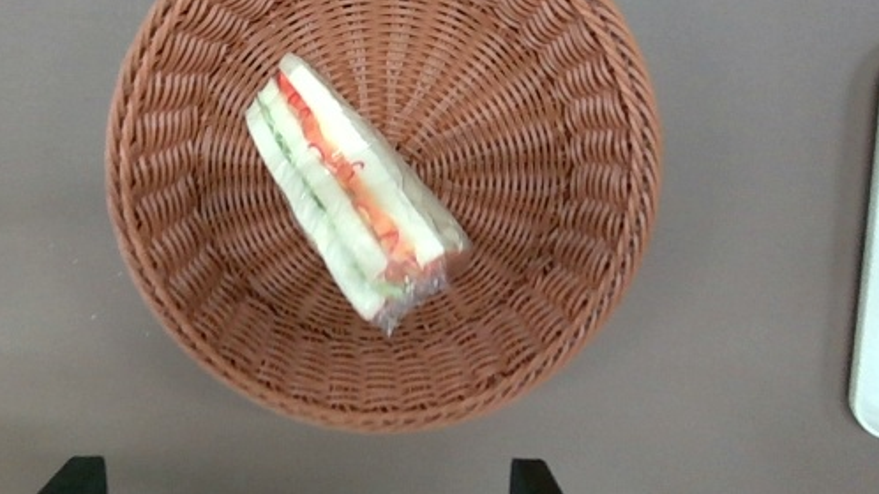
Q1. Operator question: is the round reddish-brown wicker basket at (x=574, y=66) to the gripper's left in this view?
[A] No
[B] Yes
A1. A

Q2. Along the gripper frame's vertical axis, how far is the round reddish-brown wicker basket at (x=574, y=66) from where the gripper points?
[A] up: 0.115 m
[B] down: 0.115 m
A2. A

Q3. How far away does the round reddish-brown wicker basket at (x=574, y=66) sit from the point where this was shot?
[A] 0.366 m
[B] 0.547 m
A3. A

